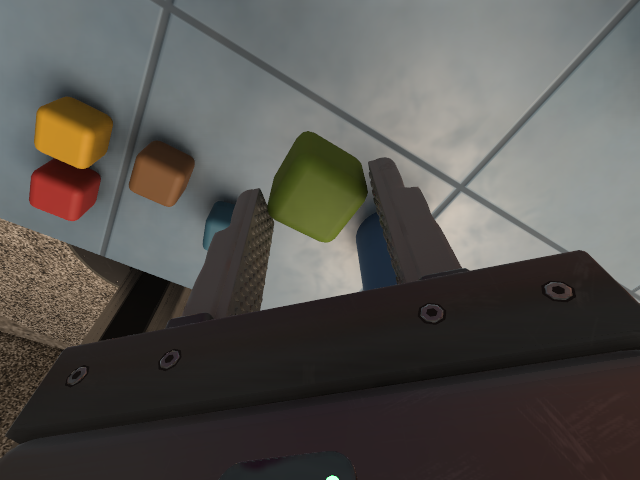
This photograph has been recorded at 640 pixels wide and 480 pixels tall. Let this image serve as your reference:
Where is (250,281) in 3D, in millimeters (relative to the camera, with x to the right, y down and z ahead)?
(-23, 14, 112)

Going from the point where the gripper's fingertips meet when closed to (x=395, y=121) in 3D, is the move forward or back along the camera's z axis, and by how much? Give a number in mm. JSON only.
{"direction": "forward", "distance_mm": 92}

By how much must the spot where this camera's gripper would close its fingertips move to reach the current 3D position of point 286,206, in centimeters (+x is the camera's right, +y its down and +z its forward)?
(-1.3, 0.7, -1.6)

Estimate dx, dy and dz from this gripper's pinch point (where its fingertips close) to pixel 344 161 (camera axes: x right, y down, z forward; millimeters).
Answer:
(11, -12, -11)

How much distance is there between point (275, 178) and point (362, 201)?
0.137ft

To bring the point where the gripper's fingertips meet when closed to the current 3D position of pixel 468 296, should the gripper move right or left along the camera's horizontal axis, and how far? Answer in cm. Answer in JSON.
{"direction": "right", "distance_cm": 2.7}

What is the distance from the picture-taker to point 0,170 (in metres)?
0.266

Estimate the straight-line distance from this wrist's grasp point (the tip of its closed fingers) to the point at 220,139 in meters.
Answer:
0.136

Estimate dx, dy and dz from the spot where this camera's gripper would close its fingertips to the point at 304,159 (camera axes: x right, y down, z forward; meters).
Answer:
(-0.005, -0.009, -0.026)

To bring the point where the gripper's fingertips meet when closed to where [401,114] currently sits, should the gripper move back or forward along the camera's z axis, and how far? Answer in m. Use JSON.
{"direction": "forward", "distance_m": 0.090}

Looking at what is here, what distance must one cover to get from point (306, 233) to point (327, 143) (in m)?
0.040

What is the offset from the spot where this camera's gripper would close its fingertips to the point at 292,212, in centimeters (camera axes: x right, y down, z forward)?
(-1.0, 1.0, -1.4)

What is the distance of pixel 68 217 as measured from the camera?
0.252m

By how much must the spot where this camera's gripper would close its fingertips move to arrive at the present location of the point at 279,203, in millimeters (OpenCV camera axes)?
(-16, 6, -16)

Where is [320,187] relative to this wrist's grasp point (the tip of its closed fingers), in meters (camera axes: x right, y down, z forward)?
(0.001, 0.000, -0.021)

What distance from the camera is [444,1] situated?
20.2 centimetres

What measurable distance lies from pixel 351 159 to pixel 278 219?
0.042 meters

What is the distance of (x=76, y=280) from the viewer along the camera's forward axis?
131.7 centimetres

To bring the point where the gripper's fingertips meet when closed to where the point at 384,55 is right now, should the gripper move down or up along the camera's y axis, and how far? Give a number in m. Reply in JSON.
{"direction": "up", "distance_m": 0.099}

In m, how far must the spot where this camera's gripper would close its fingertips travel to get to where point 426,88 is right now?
0.136
